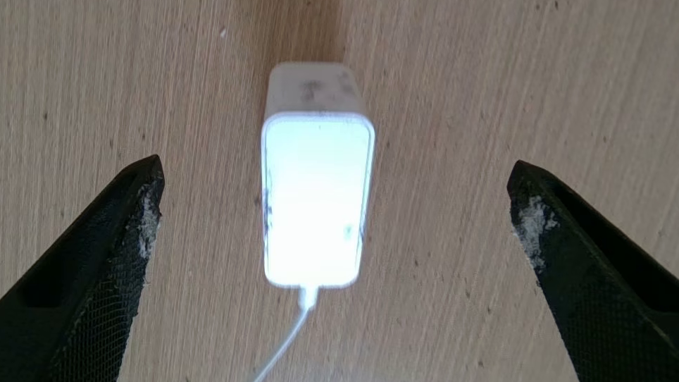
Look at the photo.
How much distance separates the camera from the white adapter at pixel (318, 198)? Tell me briefly. Maybe 12.3 cm.
How much distance separates the camera from point (178, 87)? Tell me briefly. Maybe 16.6 cm.
How much distance separates the camera from point (566, 139)? Tell me briefly. Maybe 18.8 cm.
How much distance separates the camera from point (634, 337)? Tell me briefly. Maybe 7.9 cm.
How much distance separates the camera from point (163, 364)? Tell me briefly. Maybe 19.1 cm.
How much distance separates the camera from point (90, 57)? Tell me briefly. Maybe 15.9 cm.
From where this photo was taken, how far away is point (126, 230)? Tell me briefly. 8.8 cm.
